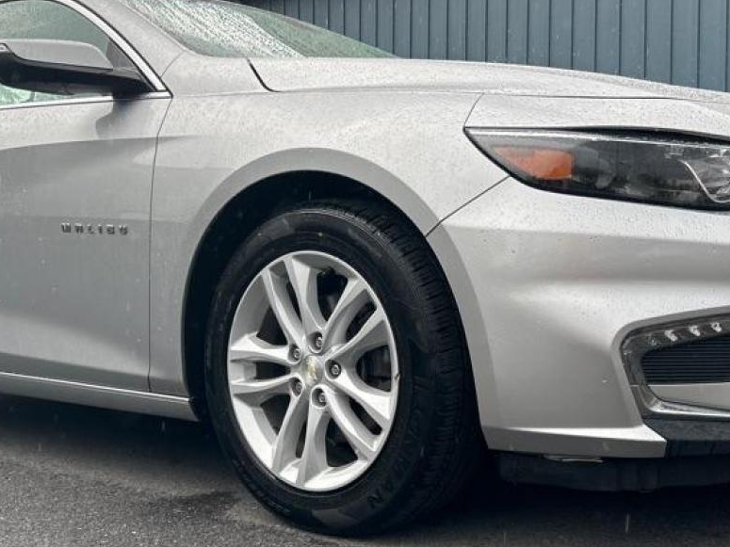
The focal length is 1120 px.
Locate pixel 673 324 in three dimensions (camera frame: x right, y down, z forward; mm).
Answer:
(607, 100, 2190)

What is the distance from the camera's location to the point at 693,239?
2.21m

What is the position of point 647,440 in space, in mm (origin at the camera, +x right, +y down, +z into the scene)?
(553, 326, 2173)

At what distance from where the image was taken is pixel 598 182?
7.49ft

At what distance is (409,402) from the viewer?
2394 mm

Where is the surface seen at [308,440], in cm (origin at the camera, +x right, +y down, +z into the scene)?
(-13, 39, 259)

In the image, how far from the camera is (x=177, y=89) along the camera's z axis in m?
2.98

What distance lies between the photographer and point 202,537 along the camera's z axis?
8.57 ft

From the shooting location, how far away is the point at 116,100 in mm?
3103

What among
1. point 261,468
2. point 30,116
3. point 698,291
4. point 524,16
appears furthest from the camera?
point 524,16

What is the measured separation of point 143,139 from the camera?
299 cm

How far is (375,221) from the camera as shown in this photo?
2.52 metres

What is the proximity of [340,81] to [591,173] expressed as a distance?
74 centimetres

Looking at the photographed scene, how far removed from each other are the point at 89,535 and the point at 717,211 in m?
1.61

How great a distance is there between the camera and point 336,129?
2.58m

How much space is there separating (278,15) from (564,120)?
5.77 ft

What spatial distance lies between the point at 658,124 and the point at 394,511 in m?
1.01

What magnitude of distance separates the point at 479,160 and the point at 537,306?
1.12ft

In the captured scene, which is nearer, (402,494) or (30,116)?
(402,494)

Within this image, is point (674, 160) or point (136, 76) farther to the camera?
point (136, 76)

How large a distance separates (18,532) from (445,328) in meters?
1.17

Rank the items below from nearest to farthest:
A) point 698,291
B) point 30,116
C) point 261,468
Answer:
point 698,291 → point 261,468 → point 30,116

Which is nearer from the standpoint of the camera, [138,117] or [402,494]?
[402,494]
